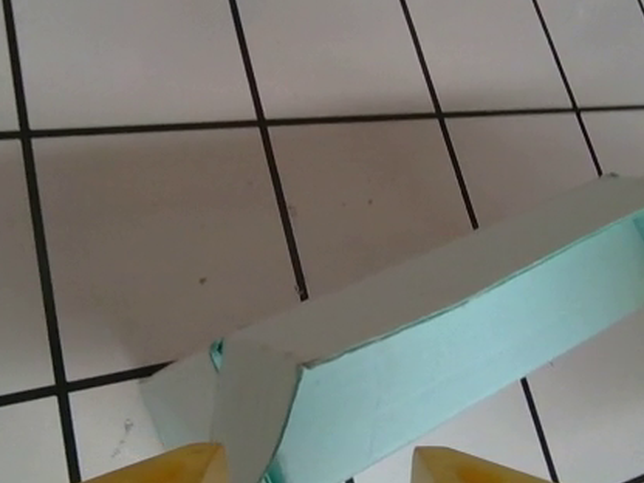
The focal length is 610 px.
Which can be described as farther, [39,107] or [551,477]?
[551,477]

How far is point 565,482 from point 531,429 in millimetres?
28

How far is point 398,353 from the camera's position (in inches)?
5.77

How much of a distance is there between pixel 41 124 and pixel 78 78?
27 mm

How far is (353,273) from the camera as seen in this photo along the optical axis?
27.4 centimetres

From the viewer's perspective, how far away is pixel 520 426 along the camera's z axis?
282 millimetres

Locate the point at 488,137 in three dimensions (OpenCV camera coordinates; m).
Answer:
(0.090, -0.056, 0.332)

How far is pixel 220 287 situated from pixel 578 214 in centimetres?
13.7

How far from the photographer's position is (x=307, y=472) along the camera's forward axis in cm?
13.2

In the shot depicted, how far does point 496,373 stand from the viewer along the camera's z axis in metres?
0.162

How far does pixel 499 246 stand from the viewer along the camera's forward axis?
0.173 meters

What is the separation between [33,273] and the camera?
0.731ft

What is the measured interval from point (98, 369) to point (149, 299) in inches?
1.26

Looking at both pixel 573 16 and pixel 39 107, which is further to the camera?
pixel 573 16

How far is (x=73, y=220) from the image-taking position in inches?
9.23

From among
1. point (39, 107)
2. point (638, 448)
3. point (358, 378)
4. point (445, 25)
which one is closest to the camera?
point (358, 378)

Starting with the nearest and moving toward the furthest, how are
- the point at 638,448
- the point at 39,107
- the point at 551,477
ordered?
1. the point at 39,107
2. the point at 551,477
3. the point at 638,448

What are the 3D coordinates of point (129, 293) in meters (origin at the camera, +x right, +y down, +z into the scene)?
(-0.074, 0.020, 0.234)

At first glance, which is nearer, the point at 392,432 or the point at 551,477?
the point at 392,432

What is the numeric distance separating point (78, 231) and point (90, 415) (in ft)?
0.228

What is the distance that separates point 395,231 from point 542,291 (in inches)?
4.81

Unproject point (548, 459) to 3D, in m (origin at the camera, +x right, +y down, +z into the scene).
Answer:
(0.105, 0.100, 0.282)

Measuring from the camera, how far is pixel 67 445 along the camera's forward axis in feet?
0.685
